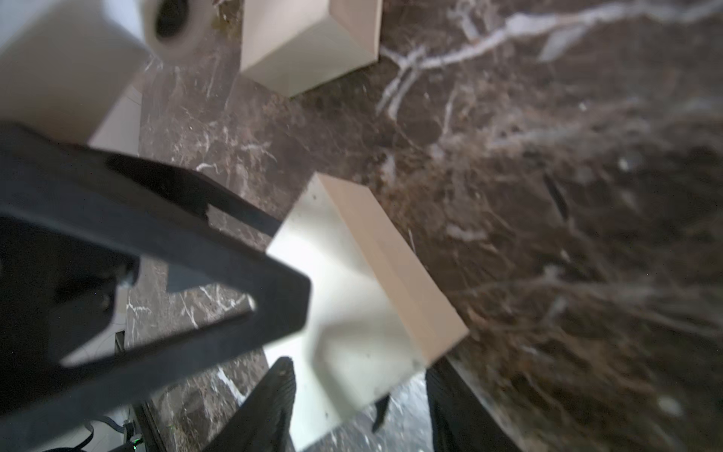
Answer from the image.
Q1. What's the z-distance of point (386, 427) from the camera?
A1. 12.3cm

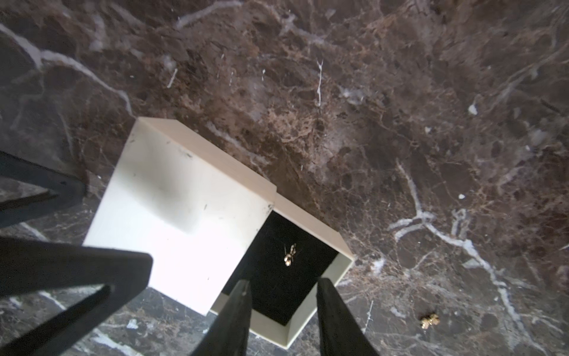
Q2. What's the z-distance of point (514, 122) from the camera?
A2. 13.5cm

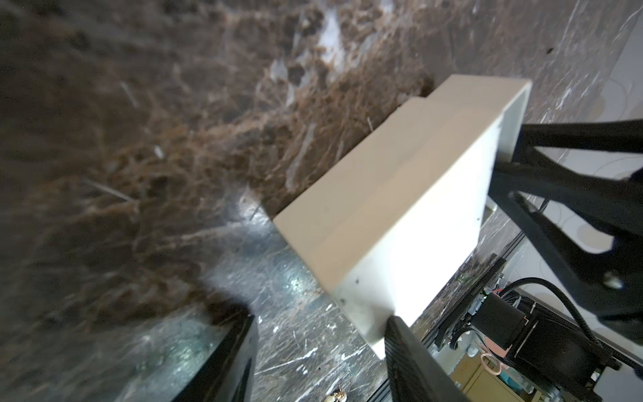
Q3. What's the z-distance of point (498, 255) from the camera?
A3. 40.2cm

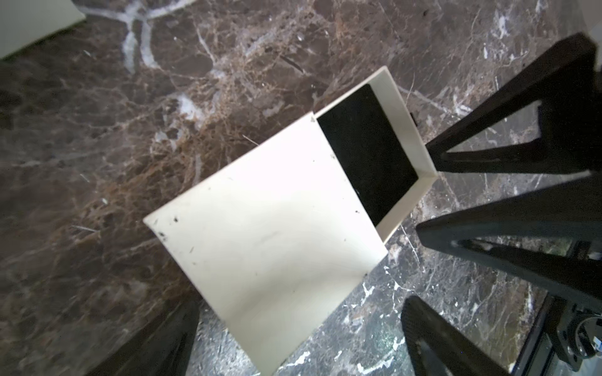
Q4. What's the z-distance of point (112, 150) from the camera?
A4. 10.1cm

